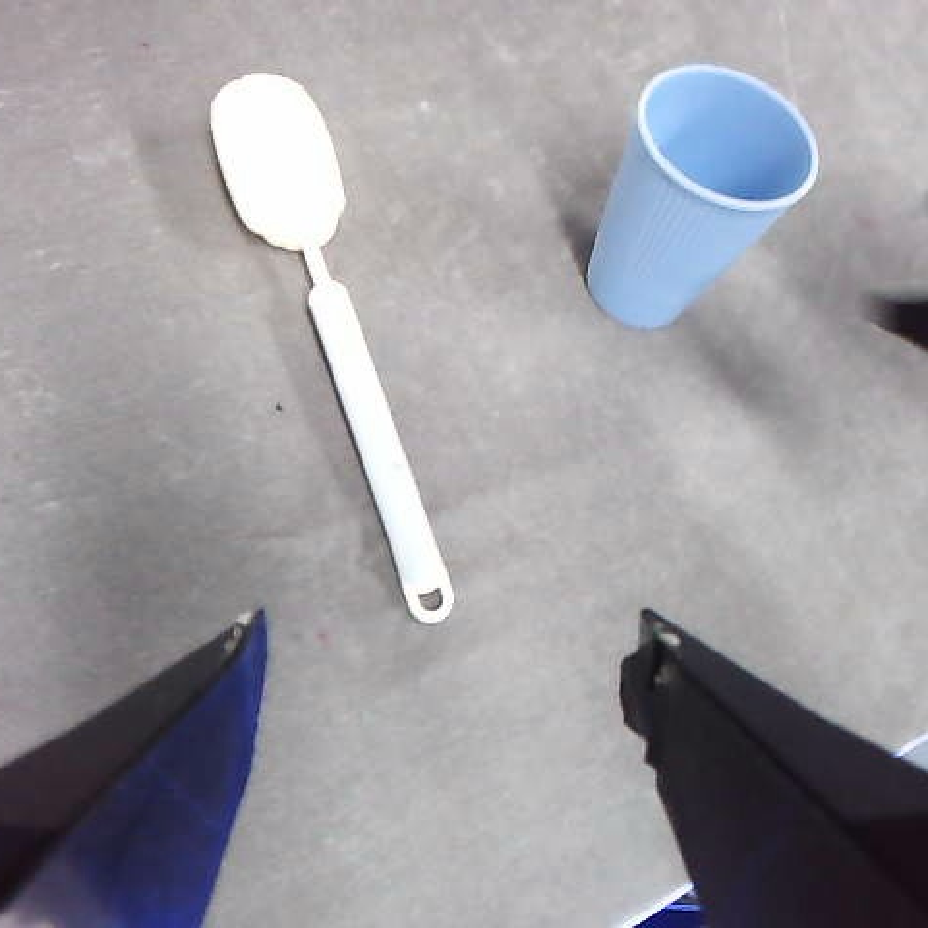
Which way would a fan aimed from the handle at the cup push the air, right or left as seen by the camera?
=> right
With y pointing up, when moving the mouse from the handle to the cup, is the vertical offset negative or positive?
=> positive
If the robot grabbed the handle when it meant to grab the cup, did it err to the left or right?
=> left
